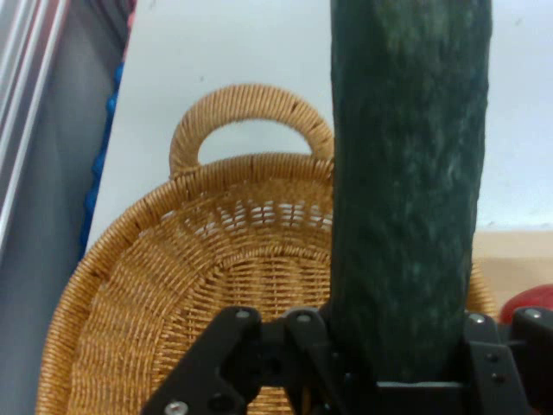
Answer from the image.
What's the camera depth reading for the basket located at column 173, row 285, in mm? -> 390
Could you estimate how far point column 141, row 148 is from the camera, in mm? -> 462
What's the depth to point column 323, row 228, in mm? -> 390
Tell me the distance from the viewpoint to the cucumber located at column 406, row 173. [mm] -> 104
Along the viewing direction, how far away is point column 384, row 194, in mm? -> 106
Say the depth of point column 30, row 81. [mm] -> 452
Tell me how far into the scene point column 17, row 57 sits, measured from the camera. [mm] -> 443
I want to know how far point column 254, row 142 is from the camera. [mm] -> 451
